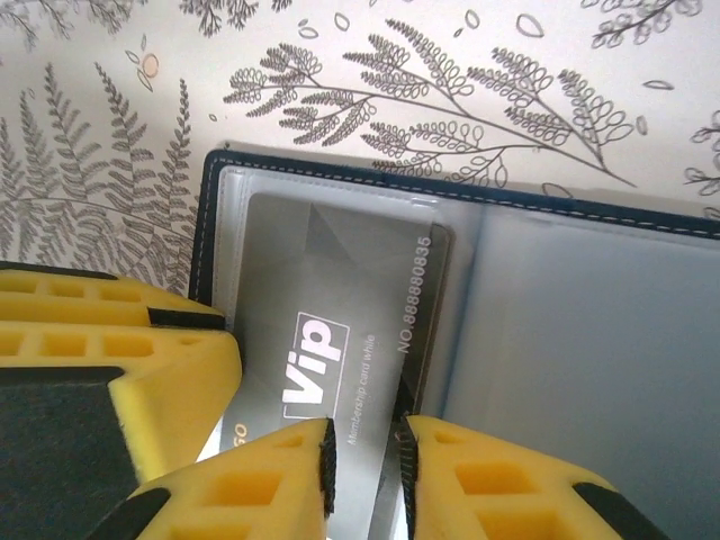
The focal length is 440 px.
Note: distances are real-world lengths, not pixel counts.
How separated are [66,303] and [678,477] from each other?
0.464 ft

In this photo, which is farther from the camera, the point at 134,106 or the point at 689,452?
the point at 134,106

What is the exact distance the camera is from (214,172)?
13.2cm

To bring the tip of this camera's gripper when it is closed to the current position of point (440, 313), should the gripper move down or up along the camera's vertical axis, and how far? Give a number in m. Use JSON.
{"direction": "up", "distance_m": 0.026}

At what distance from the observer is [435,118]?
10.6 centimetres

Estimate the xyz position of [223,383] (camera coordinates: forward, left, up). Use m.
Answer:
(0.110, 0.035, -0.028)

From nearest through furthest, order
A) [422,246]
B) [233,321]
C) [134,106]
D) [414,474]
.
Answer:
[414,474] < [422,246] < [233,321] < [134,106]

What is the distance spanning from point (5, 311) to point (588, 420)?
5.18 inches

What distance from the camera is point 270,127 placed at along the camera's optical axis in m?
0.126

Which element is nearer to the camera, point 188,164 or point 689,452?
point 689,452

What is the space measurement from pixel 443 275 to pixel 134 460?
73 mm

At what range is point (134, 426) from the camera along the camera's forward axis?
0.083m

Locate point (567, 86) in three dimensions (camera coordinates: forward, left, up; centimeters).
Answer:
(9.4, -4.4, 3.9)

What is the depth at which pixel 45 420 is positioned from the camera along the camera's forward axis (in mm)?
75

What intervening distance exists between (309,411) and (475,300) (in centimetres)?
5.0

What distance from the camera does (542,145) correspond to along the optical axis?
0.316 feet

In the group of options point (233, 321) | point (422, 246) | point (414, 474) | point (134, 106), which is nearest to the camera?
point (414, 474)

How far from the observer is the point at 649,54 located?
8.7cm

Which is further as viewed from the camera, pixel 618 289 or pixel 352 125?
pixel 352 125

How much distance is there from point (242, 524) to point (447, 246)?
6.5cm

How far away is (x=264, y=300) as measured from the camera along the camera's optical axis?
4.57 inches

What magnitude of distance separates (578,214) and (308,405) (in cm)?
7.7

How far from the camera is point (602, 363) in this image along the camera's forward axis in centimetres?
8.7

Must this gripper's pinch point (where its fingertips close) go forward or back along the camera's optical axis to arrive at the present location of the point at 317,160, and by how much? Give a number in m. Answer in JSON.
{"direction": "forward", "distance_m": 0.027}

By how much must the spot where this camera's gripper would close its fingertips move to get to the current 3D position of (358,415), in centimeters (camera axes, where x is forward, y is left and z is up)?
(1.3, 0.2, 0.0)

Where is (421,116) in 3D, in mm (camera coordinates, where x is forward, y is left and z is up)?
(108, -14, 38)

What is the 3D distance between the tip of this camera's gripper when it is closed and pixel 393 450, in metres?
0.015
